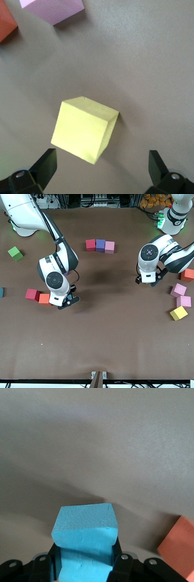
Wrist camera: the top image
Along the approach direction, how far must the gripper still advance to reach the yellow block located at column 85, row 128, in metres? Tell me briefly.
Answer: Roughly 0.024 m ahead of the tips.
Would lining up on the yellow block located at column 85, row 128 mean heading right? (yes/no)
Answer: no
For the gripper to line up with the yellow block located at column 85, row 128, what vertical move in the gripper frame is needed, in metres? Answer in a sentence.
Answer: Nudge it 0.025 m up.
